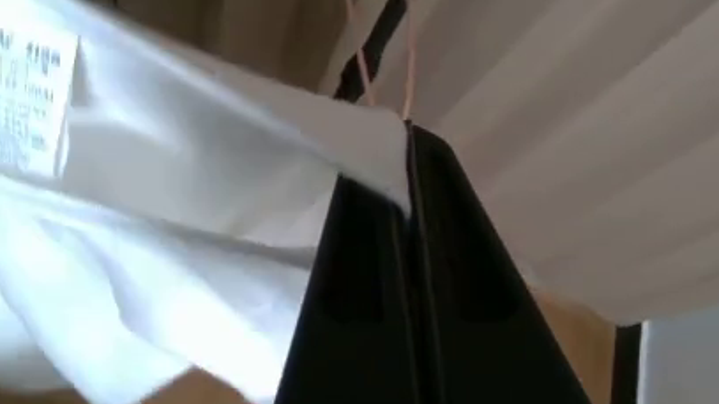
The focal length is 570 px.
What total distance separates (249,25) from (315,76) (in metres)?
0.147

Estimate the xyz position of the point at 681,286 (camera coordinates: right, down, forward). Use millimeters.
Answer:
(697, 183, 1244)

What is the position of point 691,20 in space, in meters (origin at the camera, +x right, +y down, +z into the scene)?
(0.411, -0.225, 0.690)

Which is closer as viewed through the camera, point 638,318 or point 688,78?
point 688,78

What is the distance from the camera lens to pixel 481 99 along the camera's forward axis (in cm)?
94.5

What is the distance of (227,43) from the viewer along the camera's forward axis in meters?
0.994

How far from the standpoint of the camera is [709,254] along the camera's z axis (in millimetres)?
1102

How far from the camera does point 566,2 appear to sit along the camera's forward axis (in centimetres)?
73.2

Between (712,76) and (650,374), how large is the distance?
0.884 meters

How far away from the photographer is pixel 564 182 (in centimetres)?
106.1

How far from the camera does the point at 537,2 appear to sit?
0.746 m

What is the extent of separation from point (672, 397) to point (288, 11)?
1.171m

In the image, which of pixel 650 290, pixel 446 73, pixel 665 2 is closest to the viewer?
pixel 665 2

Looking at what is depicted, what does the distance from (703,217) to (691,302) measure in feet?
1.201

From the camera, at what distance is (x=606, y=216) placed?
110.8 cm

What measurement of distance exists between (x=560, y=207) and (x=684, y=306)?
45.2cm

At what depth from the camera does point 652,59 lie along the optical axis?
0.757m

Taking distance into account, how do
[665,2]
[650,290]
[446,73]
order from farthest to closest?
1. [650,290]
2. [446,73]
3. [665,2]

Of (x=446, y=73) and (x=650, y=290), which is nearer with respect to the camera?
(x=446, y=73)

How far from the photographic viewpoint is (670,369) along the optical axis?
132.8cm

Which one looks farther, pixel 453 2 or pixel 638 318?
pixel 638 318

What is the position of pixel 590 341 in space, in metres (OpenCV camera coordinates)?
(0.601, 0.361, 1.500)

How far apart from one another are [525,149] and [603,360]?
0.772 meters
